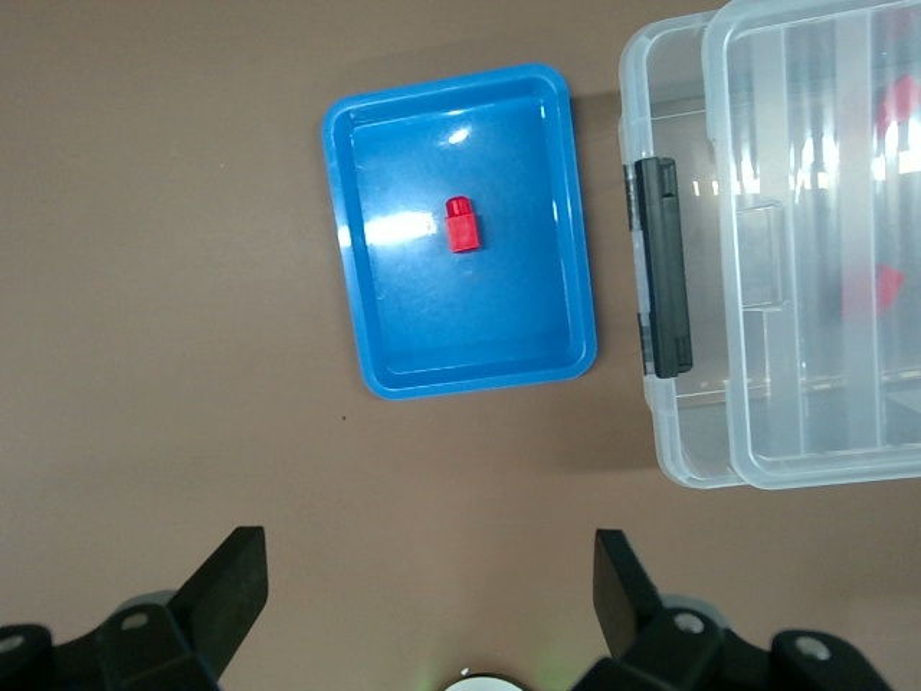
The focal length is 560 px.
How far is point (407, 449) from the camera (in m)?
0.673
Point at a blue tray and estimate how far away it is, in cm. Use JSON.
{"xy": [494, 315], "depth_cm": 64.1}
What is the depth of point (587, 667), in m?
0.703
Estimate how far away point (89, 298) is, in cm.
67.2
